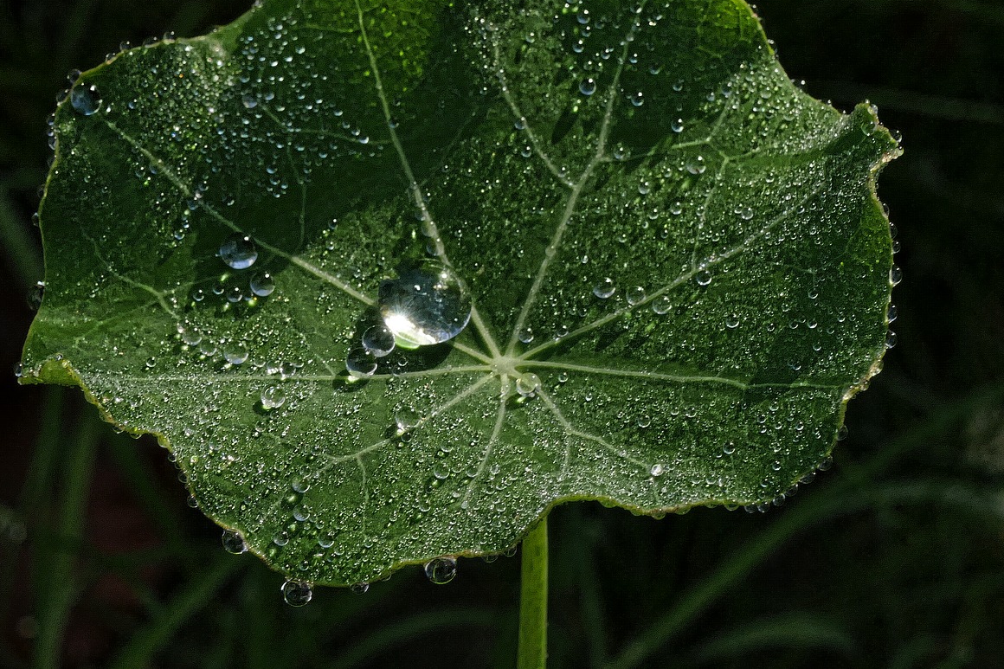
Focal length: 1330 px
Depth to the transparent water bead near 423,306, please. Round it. 9 centimeters, roughly.
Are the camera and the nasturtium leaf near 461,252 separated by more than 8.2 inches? no
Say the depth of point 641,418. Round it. It's about 9 centimeters away.
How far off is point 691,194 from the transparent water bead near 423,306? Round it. About 2 centimeters, straight-line.
